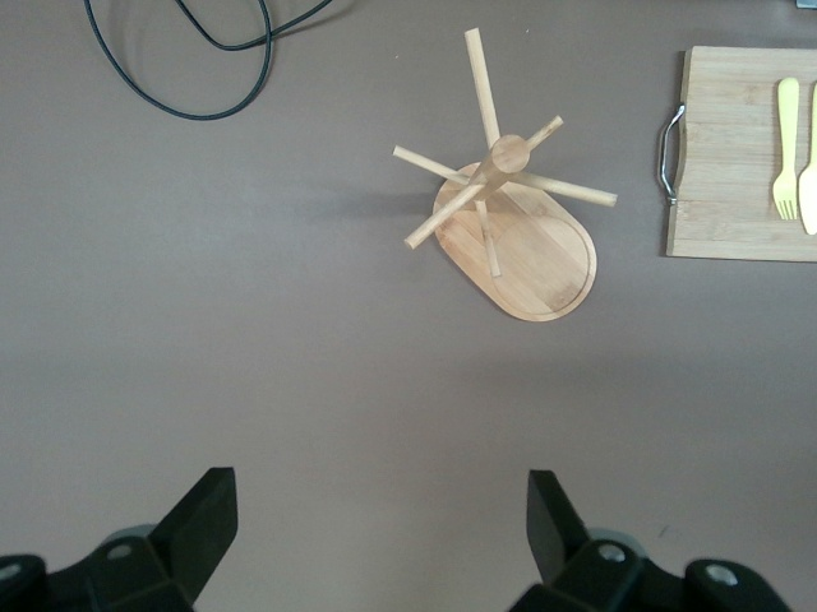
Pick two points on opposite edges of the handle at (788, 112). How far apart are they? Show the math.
Physical size ~ 10.0 cm
Opposite edges: (788, 78), (788, 168)
Size in the image = 168 - 78 = 90 px
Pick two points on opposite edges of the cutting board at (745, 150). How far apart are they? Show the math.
Physical size ~ 23.6 cm
Opposite edges: (742, 258), (748, 49)
Size in the image = sqrt((748 - 742)**2 + (258 - 49)**2) = 209 px
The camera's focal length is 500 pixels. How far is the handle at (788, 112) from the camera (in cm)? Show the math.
Depth = focal length * physical size / size in the image = 500 * 10.0 / 90 = 55.6 cm
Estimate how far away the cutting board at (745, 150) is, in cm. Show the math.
Depth = focal length * physical size / size in the image = 500 * 23.6 / 209 = 56.5 cm
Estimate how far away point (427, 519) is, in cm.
64.5
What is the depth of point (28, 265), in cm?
61.2
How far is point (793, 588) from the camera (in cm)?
64.7
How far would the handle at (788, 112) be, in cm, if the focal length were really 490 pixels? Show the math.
Depth = focal length * physical size / size in the image = 490 * 10.0 / 90 = 54.4 cm
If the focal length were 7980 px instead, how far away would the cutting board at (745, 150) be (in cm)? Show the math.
Depth = focal length * physical size / size in the image = 7980 * 23.6 / 209 = 901.1 cm
